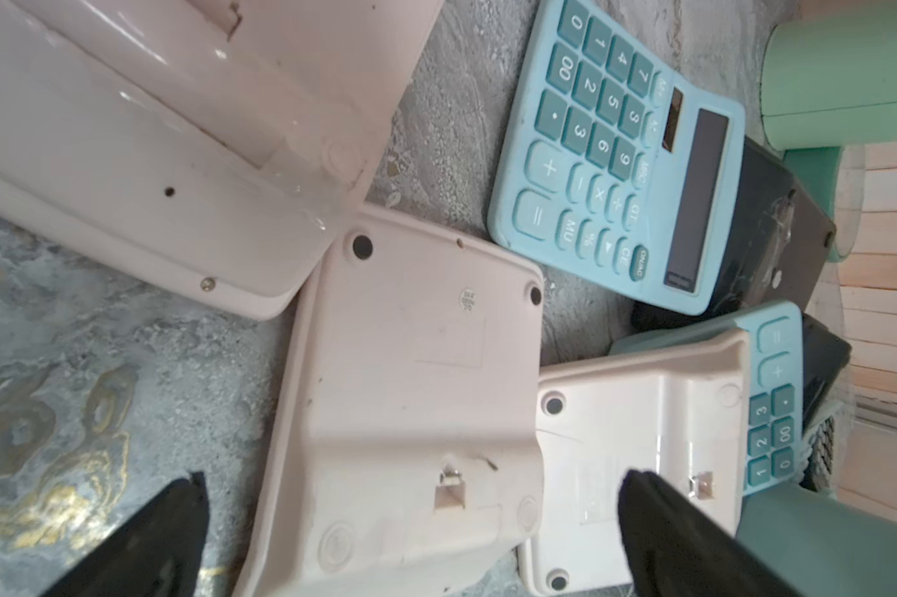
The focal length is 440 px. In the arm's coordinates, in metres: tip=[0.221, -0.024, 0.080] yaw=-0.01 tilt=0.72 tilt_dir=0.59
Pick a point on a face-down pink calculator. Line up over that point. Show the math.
Face-down pink calculator: pixel (408, 418)
Where the gripper would land: (322, 408)
Offset right in the image ~ 0.032 m
Offset up in the image ~ -0.012 m
Image right, in the arm's axes = (cos(yaw), sin(yaw)) = (cos(-0.01), sin(-0.01)) = (1.000, -0.010)
Image up, in the arm's axes = (-sin(yaw), cos(yaw)) = (0.010, 1.000)
Move = offset right * image right + offset up * image up = 0.032 * (1.000, -0.010) + (-0.012) * (0.010, 1.000) = (0.032, -0.012) m
Goal = tip + move = (0.221, -0.024) + (0.032, -0.012) = (0.253, -0.036) m
Distance to move = sqrt(0.032**2 + (-0.012)**2) = 0.034 m
Lined up before the move (within 0.02 m)? 0.034 >= 0.02, so no
